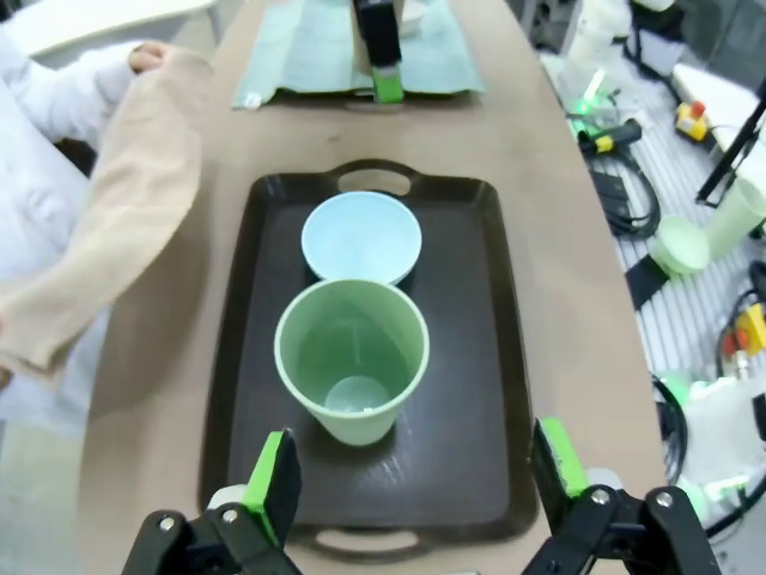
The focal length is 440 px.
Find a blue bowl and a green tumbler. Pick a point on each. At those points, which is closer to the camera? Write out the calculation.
Blue bowl: pixel (362, 235), depth ≈ 40.8 cm
Green tumbler: pixel (352, 357), depth ≈ 35.4 cm
Depths: 35.4 < 40.8
Answer: green tumbler
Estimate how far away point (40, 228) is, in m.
0.357
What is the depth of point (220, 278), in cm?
44.6
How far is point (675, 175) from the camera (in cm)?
76.5
